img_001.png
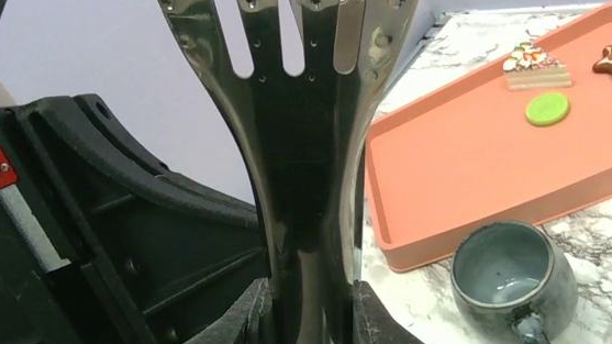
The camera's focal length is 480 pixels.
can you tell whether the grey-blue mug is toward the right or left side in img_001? right
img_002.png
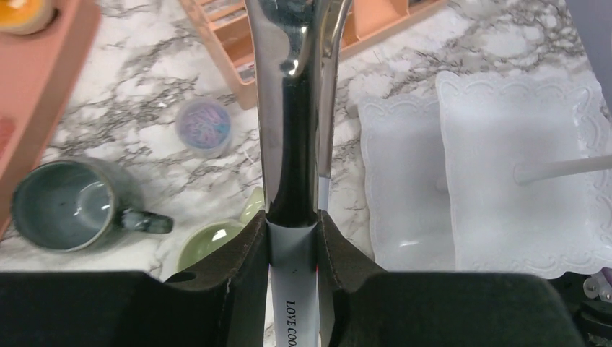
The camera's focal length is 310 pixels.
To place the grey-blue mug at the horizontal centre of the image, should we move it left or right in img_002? right
